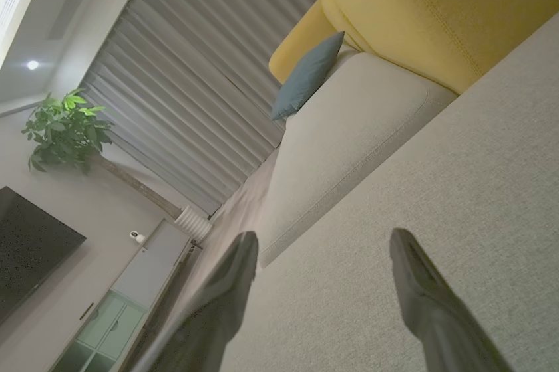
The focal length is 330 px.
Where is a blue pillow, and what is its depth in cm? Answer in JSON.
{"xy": [305, 80], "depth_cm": 165.8}
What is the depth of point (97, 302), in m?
2.264
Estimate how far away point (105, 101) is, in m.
3.736
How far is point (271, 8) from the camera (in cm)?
329.9
